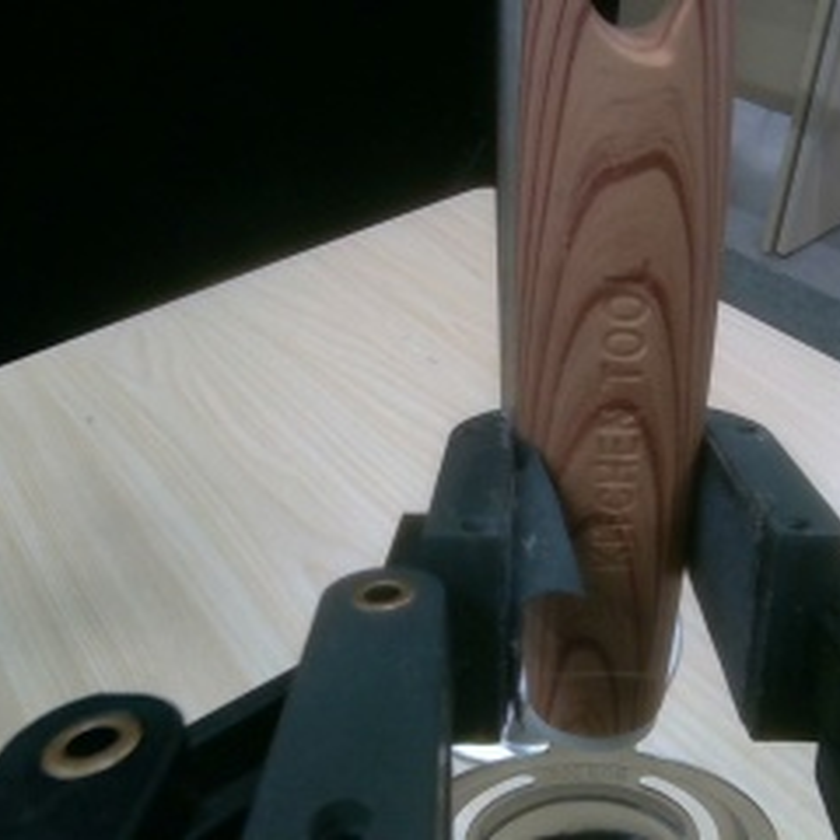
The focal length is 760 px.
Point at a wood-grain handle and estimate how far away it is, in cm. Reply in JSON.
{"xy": [624, 89], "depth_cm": 7.7}
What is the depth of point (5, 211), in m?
1.002
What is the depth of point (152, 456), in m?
0.444
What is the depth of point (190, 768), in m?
0.060
